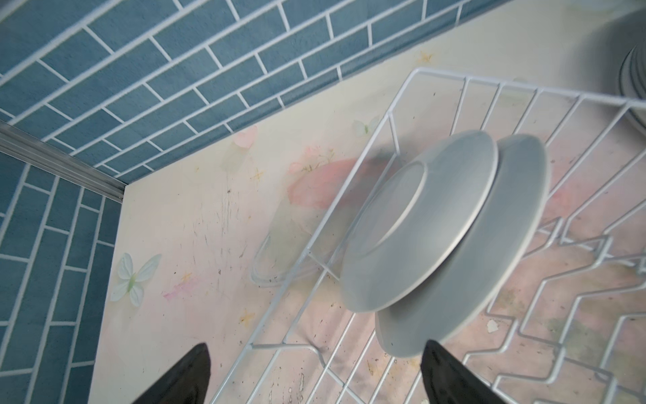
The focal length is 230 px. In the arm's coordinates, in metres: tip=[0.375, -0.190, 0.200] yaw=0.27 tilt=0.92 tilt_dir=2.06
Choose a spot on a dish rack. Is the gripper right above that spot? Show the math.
Dish rack: pixel (579, 233)
Going straight down, the gripper lands at: (358, 337)
Gap right in the image ≈ 0.233 m
Gap up in the image ≈ 0.090 m
Image right, in the arm's axes = (cos(yaw), sin(yaw)) = (cos(0.27), sin(0.27)) = (0.964, 0.267)
Image up, in the arm's axes = (-sin(yaw), cos(yaw)) = (-0.267, 0.964)
Move = gap right * image right + gap up * image up = 0.233 * (0.964, 0.267) + 0.090 * (-0.267, 0.964) = (0.201, 0.149) m
Goal = tip + move = (0.375, -0.190) + (0.201, 0.149) = (0.576, -0.041) m
Length of the move = sqrt(0.201^2 + 0.149^2) = 0.250 m
Lined up (within 0.02 m)? 0.250 >= 0.02, so no
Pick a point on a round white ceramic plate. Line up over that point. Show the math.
Round white ceramic plate: pixel (456, 292)
Going straight down, the gripper lands at: (358, 337)
Gap right in the image ≈ 0.069 m
Gap up in the image ≈ 0.024 m
Image right, in the arm's axes = (cos(yaw), sin(yaw)) = (cos(0.27), sin(0.27)) = (0.964, 0.267)
Image up, in the arm's axes = (-sin(yaw), cos(yaw)) = (-0.267, 0.964)
Move = gap right * image right + gap up * image up = 0.069 * (0.964, 0.267) + 0.024 * (-0.267, 0.964) = (0.060, 0.042) m
Goal = tip + move = (0.375, -0.190) + (0.060, 0.042) = (0.435, -0.148) m
Length of the move = sqrt(0.060^2 + 0.042^2) = 0.073 m
Lined up already (within 0.02 m)? 0.073 >= 0.02, so no
